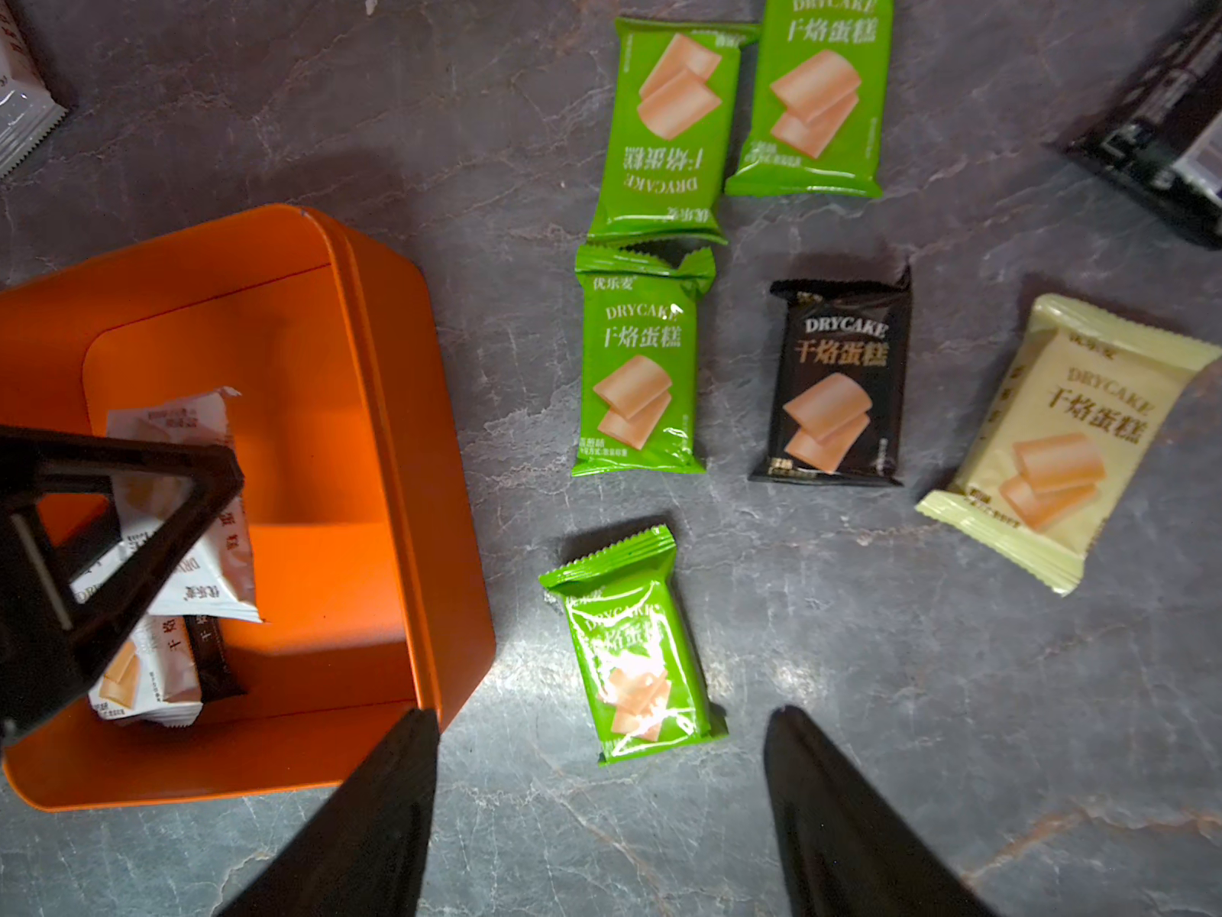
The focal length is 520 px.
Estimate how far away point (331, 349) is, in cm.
22.8
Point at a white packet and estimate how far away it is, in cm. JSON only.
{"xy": [209, 587], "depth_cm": 19.1}
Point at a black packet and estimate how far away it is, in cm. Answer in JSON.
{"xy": [845, 335], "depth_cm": 17.9}
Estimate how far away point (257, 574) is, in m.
0.240
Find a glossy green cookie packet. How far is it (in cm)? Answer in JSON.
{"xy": [810, 147], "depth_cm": 17.9}
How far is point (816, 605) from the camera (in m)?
0.204
